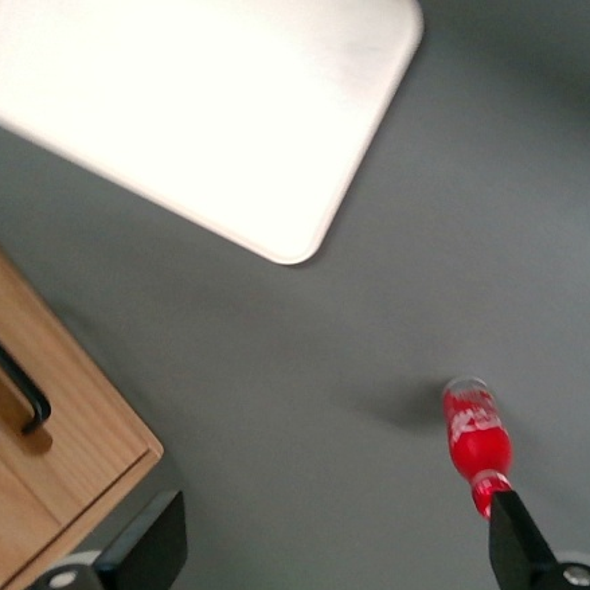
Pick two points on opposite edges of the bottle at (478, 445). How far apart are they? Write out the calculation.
True size ≈ 5.0 cm
Opposite edges: (450, 458), (507, 433)
Size in pixels = sqrt((507 - 450)^2 + (458 - 433)^2) = 62 px
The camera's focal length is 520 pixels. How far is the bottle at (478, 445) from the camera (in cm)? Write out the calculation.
Depth = focal length * true size / size in pixels = 520 * 5.0 / 62 = 41.9 cm
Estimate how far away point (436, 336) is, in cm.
53.0
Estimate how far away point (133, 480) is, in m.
0.527
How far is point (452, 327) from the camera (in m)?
0.526
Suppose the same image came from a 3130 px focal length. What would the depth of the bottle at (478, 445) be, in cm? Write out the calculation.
Depth = focal length * true size / size in pixels = 3130 * 5.0 / 62 = 252.4 cm
